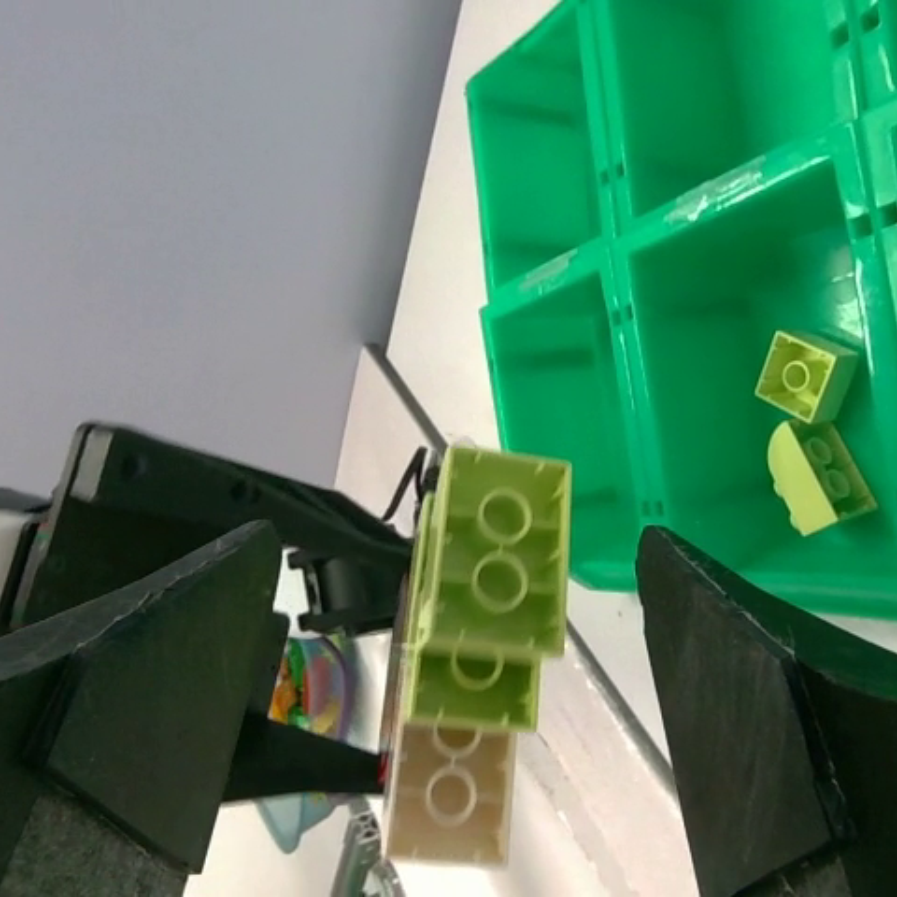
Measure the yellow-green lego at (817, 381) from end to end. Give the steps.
Real size ≈ 3.5 cm
Endpoints: (767, 363), (846, 392)
Apparent size = √((846 − 767)² + (392 − 363)²) = 84 px
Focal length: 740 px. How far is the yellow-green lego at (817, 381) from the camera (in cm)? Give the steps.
Distance from the camera = focal length × real size / apparent size = 740 × 3.5 / 84 = 30.8 cm
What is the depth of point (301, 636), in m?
0.882
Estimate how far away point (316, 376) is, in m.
0.808
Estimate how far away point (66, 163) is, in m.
0.576
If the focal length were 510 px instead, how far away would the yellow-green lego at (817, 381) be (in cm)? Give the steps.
Distance from the camera = focal length × real size / apparent size = 510 × 3.5 / 84 = 21.2 cm
